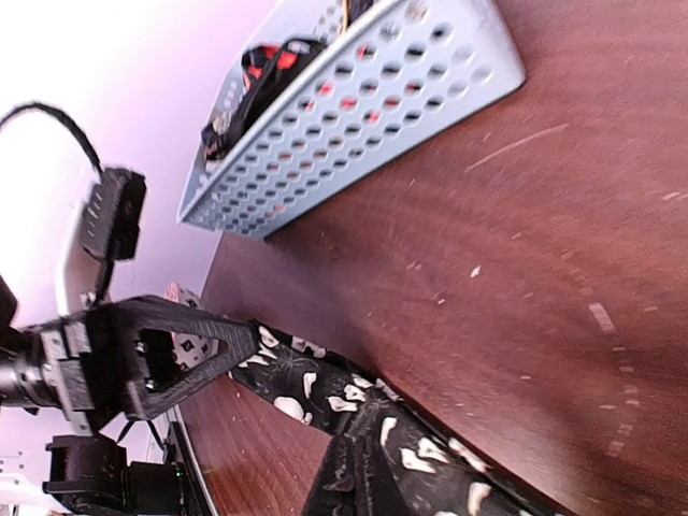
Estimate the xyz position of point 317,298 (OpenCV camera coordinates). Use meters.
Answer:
(-0.021, 0.029, 0.243)

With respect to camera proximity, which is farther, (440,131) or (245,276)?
(245,276)

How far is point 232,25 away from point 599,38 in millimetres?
474

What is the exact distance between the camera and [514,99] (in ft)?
0.53

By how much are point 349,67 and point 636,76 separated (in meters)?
0.13

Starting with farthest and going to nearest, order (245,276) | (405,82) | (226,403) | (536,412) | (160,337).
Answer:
(245,276), (226,403), (160,337), (405,82), (536,412)

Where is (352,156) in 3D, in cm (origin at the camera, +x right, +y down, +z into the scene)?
(0.2, -6.0, 21.6)

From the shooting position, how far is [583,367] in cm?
10.6

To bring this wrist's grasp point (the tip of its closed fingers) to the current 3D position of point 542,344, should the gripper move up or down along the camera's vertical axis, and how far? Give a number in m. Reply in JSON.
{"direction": "up", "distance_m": 0.022}

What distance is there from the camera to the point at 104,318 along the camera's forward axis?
15.6cm

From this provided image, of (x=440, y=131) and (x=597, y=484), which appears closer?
(x=597, y=484)

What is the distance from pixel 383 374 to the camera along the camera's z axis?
0.584ft

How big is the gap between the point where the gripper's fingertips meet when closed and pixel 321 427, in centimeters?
9.0

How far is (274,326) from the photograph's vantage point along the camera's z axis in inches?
10.85

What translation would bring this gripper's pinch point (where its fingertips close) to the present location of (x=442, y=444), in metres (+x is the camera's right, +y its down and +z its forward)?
(0.037, 0.023, 0.042)

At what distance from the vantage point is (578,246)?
0.392ft

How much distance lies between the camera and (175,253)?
0.46 metres

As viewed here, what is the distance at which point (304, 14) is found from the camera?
0.998 feet

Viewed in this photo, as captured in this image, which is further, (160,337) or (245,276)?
(245,276)

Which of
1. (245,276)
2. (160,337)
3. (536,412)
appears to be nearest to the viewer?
(536,412)

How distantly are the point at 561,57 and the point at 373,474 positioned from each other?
0.19 m

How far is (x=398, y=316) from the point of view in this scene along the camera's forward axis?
0.597 ft

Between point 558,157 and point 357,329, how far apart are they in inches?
5.39

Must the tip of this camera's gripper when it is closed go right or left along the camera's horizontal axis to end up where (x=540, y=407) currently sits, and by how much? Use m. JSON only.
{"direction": "right", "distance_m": 0.068}

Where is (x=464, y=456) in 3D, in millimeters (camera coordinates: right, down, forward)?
(46, 80, 125)

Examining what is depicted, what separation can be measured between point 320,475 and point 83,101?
0.50 m
